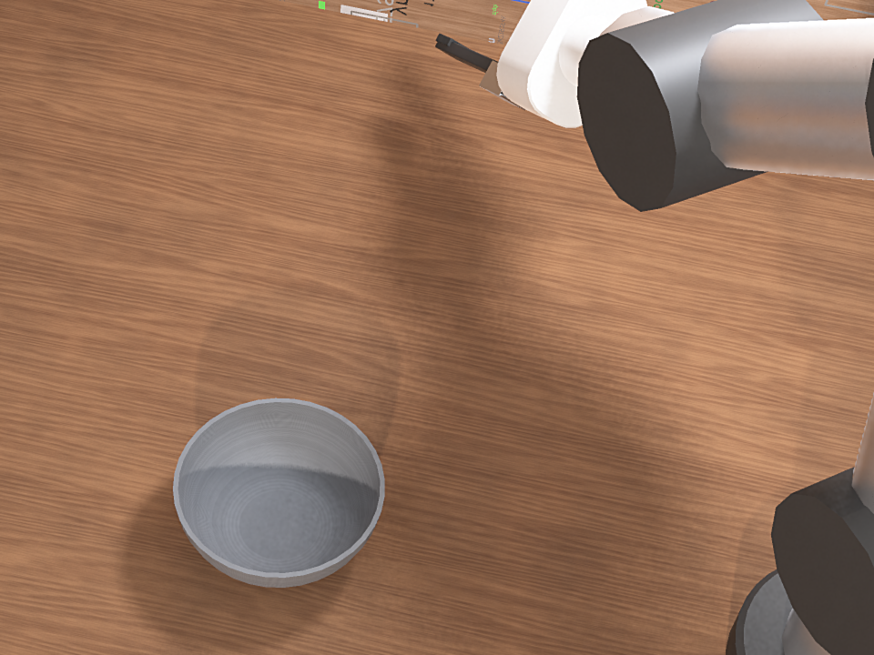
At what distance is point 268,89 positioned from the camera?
1.270m

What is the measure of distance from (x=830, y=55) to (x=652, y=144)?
5.06 inches

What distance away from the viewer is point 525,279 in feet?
3.853

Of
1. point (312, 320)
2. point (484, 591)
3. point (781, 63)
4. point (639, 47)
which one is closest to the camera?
point (781, 63)

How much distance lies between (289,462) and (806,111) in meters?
0.432

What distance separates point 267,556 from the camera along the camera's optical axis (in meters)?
1.016

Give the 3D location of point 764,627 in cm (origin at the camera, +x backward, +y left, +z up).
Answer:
(-98.0, -19.4, -17.8)

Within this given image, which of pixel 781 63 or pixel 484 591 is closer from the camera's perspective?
pixel 781 63

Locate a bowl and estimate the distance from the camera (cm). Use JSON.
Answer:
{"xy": [279, 491], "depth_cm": 104.5}

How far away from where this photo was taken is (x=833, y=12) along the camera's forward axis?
123.5 cm

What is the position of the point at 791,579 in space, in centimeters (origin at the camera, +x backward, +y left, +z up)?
(-89.5, -19.2, -13.7)

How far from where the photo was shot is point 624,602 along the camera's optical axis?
102.2 cm

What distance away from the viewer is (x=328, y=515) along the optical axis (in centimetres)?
103.6

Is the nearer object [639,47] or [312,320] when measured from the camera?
[639,47]

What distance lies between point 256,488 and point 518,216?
303 mm

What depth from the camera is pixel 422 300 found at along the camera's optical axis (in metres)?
1.155

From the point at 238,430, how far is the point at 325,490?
0.067 meters

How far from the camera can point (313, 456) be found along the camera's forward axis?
3.438ft
